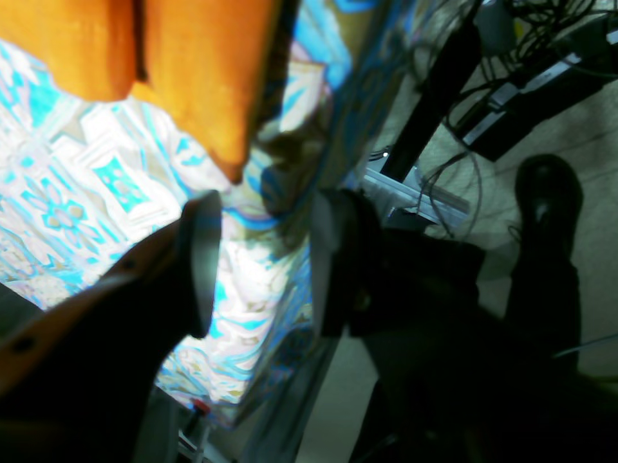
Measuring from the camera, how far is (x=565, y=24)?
59.9 centimetres

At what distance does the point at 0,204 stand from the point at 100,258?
105mm

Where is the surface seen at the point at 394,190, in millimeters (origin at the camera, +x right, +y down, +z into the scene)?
(200, -97, 856)

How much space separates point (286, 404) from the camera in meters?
0.48

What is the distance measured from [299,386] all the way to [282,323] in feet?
1.01

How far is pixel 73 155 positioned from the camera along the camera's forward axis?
174 mm

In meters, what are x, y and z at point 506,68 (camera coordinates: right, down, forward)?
(0.357, -0.298, 0.674)

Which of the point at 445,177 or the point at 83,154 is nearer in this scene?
the point at 83,154

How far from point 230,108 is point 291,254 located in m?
0.08

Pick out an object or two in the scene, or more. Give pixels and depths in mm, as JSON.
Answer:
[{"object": "dark shoe", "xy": [547, 193], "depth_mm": 787}]

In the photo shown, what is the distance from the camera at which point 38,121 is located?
6.63 inches

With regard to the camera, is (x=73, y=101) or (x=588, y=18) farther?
(x=588, y=18)

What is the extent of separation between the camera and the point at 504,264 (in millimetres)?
965

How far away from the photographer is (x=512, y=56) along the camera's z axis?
0.66 meters

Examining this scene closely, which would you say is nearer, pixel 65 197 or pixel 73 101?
pixel 73 101

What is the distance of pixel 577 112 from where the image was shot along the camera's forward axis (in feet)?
2.40

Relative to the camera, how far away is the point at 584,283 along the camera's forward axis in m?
0.95

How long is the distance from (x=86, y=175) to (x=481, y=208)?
2.970 ft
